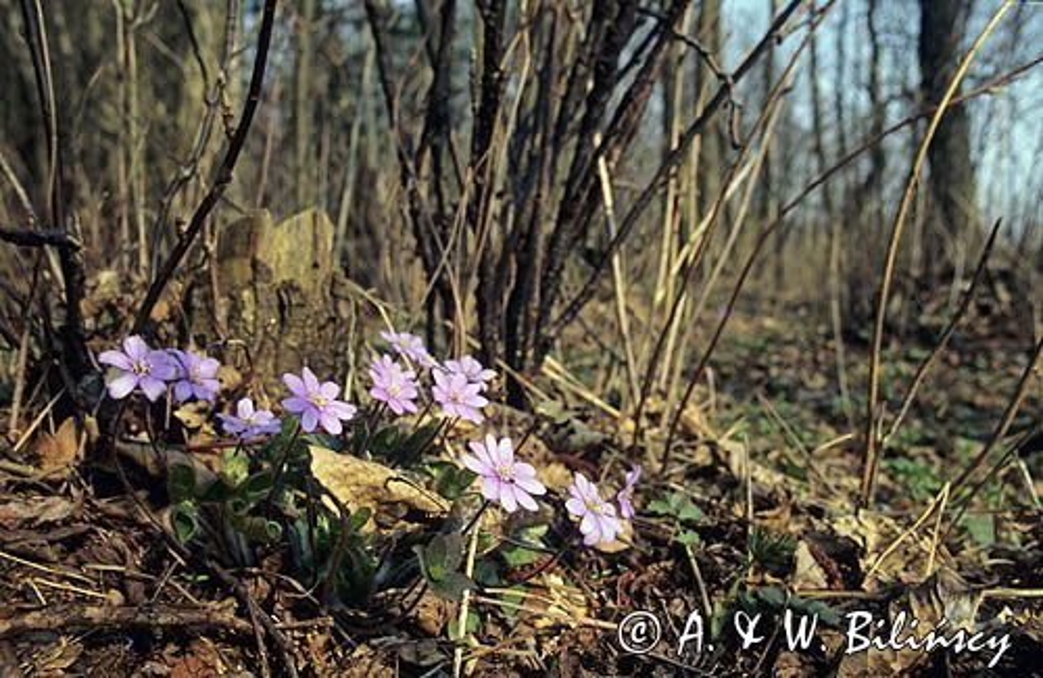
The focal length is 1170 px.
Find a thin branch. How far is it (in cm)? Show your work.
Location: (943, 334)
Edge pixels: (883, 447), (1002, 220)
Span in the image = √((1002 - 883)² + (447 - 220)²) = 256 px
Physical span ≈ 10.4 cm
Distance = focal length × physical span / span in the image = 1170 × 10.4 / 256 = 47.5 cm
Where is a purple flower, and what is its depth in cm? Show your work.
Location: (503, 474)
Edge pixels: (472, 443), (535, 510)
Span in the image = √((535 - 472)² + (510 - 443)²) = 92 px
Physical span ≈ 3.0 cm
Distance = focal length × physical span / span in the image = 1170 × 3.0 / 92 = 38.2 cm
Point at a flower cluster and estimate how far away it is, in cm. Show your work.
Location: (386, 395)
Edge pixels: (103, 353), (633, 482)
Span in the image = √((633 - 103)² + (482 - 353)²) = 545 px
Physical span ≈ 17.9 cm
Distance = focal length × physical span / span in the image = 1170 × 17.9 / 545 = 38.4 cm
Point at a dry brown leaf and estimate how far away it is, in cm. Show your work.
Location: (370, 485)
Edge pixels: (311, 464), (447, 510)
Span in the image = √((447 - 311)² + (510 - 464)²) = 144 px
Physical span ≈ 5.0 cm
Distance = focal length × physical span / span in the image = 1170 × 5.0 / 144 = 40.6 cm
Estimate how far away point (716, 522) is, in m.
0.49
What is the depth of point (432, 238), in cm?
59.5
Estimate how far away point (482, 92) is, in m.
0.52
